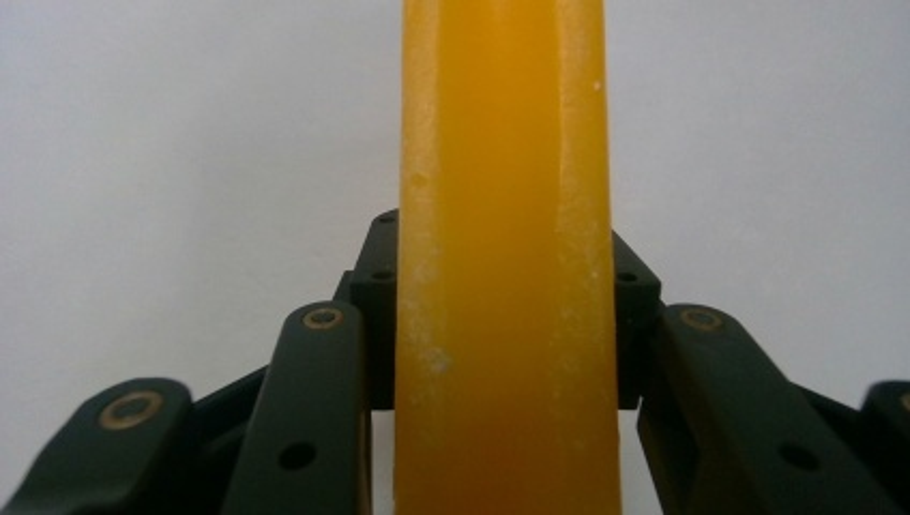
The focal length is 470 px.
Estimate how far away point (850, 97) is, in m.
0.161
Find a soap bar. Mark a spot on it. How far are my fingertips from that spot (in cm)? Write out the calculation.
Where the fingertips would meet: at (475, 237), depth ~ 10.8 cm
Soap bar: at (507, 438), depth ~ 6.9 cm
Forward = object depth - fingertip depth = 6.9 - 10.8 = -3.9 cm
Right of the fingertips ~ 0.3 cm
Down from the fingertips ~ 3.2 cm
Straight-line distance = sqrt(forward**2 + right**2 + down**2) = sqrt((-3.9)**2 + 0.3**2 + 3.2**2) = 5.1 cm
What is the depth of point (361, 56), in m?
0.153
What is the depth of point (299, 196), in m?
0.146
